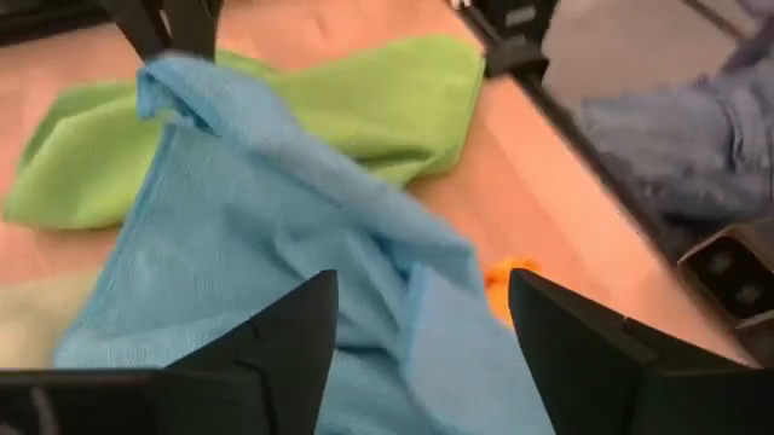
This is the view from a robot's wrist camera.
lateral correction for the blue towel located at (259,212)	Left.
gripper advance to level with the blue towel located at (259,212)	10.1 centimeters.
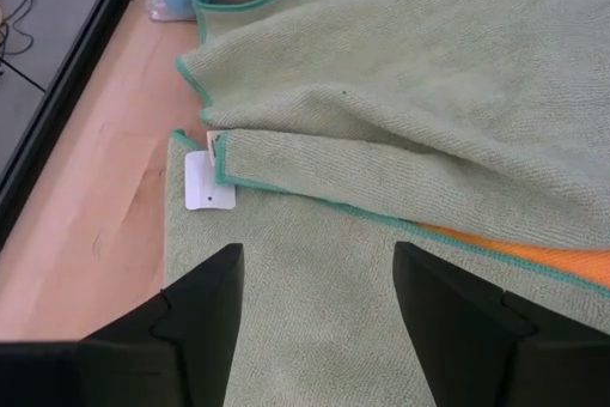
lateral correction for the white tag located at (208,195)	Left.
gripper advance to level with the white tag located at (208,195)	15.1 centimeters.
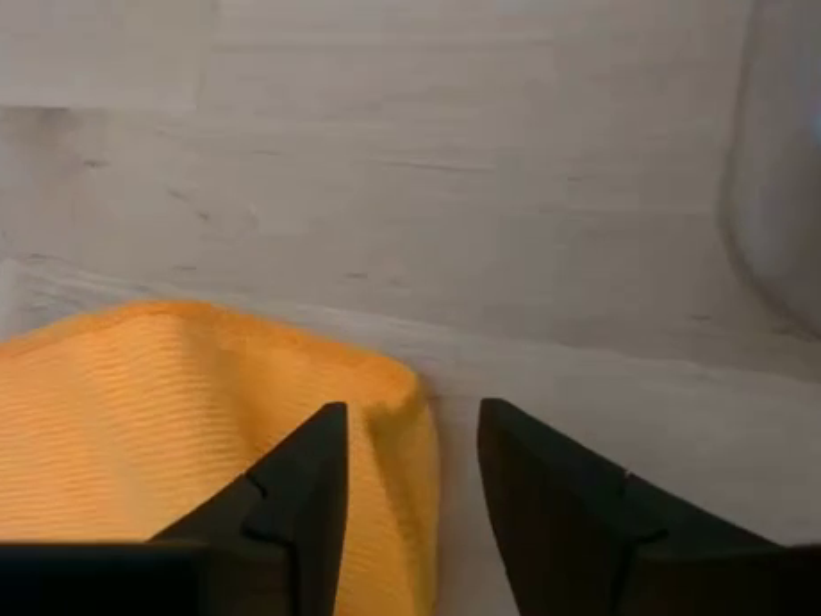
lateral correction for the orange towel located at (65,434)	Left.
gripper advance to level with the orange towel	3.2 centimeters.
